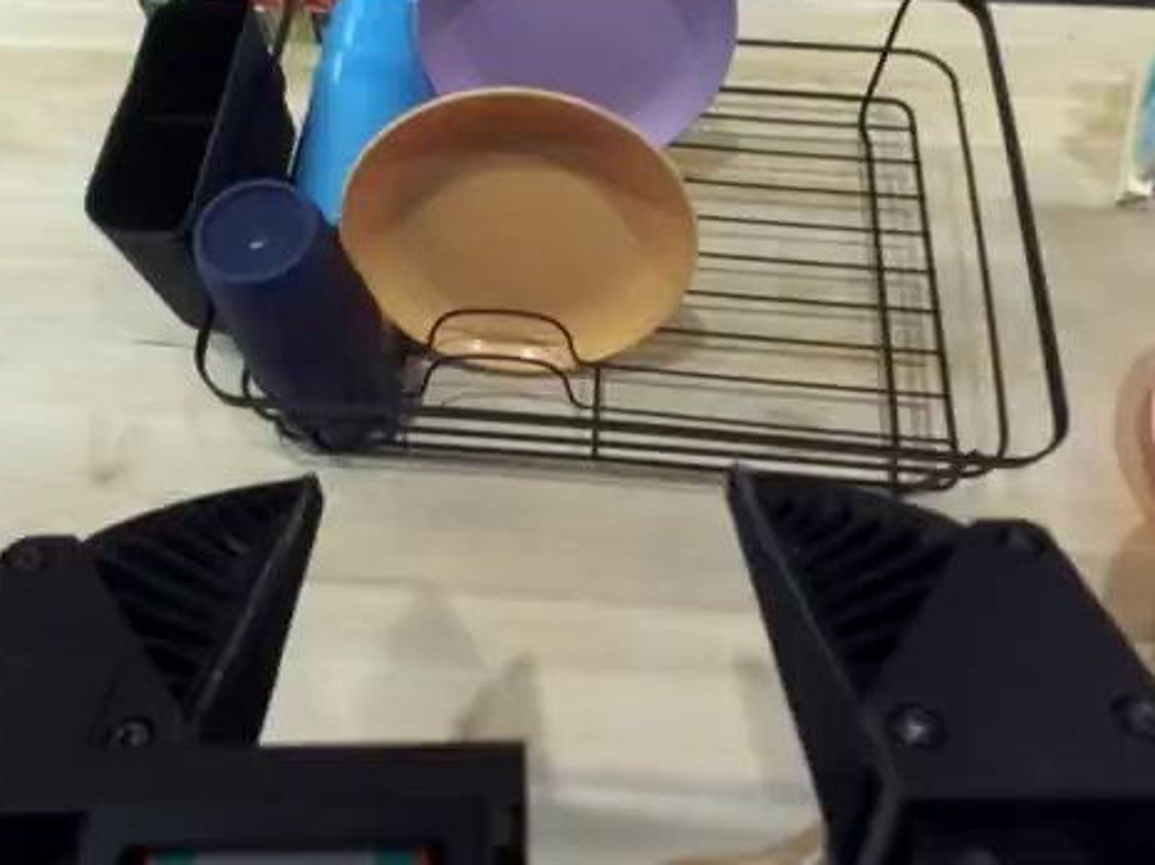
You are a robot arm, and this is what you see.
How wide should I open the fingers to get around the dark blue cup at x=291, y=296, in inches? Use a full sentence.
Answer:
From the image, the width of the dark blue cup at x=291, y=296 is estimated at 2.4 in.
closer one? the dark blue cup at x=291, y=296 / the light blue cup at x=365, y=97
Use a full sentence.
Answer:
Comparing the dark blue cup at x=291, y=296 and the light blue cup at x=365, y=97, the smaller distance from the camera belongs to the dark blue cup.
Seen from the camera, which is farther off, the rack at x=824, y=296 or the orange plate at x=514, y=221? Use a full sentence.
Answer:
Between the rack at x=824, y=296 and the orange plate at x=514, y=221, the object deeper in the scene is the rack.
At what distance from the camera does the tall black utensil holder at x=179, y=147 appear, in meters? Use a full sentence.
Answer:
The estimated depth of the tall black utensil holder at x=179, y=147 from the camera is 0.466 m.
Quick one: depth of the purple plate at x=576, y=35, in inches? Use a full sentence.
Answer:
The camera sees the purple plate at x=576, y=35 at a depth of 20.3 in.
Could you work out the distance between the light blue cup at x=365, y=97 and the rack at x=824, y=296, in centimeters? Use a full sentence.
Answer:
distance from the light blue cup at x=365, y=97 to the rack at x=824, y=296 is roughly 29.0 cm
